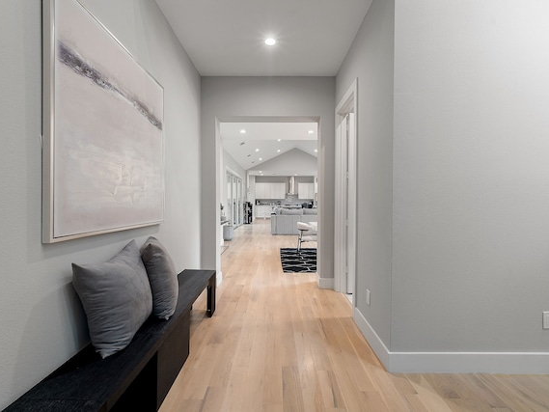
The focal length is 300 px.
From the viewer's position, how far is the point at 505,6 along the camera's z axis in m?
1.86

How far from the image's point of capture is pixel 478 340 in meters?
1.91

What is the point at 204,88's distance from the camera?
145 inches

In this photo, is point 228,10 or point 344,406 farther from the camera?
point 228,10

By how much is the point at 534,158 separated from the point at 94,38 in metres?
2.64

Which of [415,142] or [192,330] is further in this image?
[192,330]

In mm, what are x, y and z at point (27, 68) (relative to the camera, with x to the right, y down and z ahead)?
(-927, -518, 1141)

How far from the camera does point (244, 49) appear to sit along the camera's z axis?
3.04 m

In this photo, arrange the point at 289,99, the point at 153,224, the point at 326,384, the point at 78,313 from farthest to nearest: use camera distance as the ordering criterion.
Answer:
1. the point at 289,99
2. the point at 153,224
3. the point at 326,384
4. the point at 78,313

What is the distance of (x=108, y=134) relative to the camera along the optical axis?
5.29 ft

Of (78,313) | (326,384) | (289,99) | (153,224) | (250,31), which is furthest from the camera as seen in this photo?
(289,99)

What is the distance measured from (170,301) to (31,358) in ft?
2.35

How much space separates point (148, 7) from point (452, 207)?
8.33 feet

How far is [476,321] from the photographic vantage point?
6.25 ft

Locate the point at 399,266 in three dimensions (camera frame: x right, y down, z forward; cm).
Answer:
(80, 39, 190)

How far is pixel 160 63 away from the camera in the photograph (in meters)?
2.45

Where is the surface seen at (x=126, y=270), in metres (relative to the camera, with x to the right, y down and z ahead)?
(-0.74, 0.32, 1.51)

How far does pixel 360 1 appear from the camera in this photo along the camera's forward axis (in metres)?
2.30

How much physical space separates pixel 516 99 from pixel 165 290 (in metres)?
2.50

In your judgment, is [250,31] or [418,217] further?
[250,31]

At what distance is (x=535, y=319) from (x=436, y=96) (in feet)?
5.17

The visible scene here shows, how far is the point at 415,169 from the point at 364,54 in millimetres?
1206

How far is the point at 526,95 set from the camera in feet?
6.18
